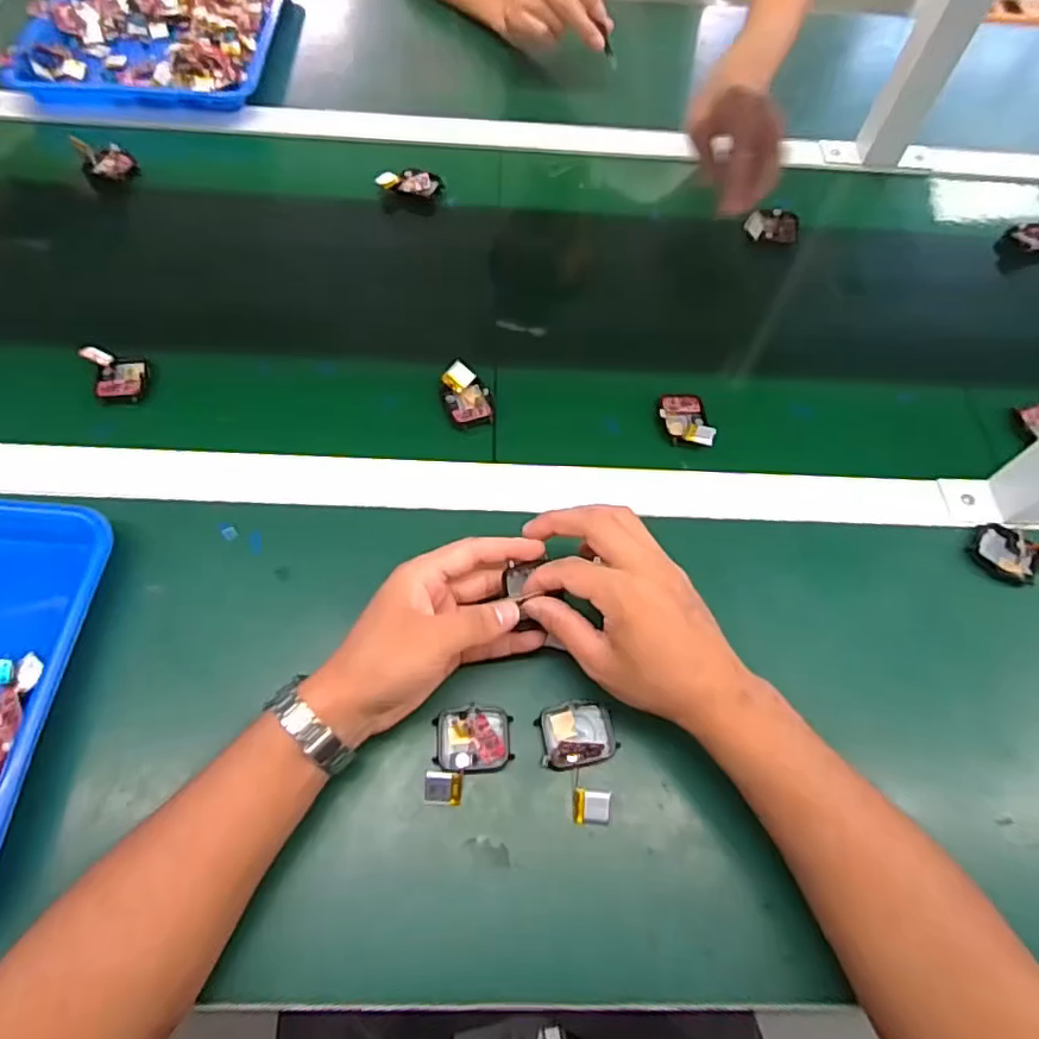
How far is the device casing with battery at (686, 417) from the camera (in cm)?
52.7
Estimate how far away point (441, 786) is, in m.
0.390
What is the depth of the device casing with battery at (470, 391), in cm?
53.3
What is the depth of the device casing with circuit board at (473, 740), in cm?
40.8
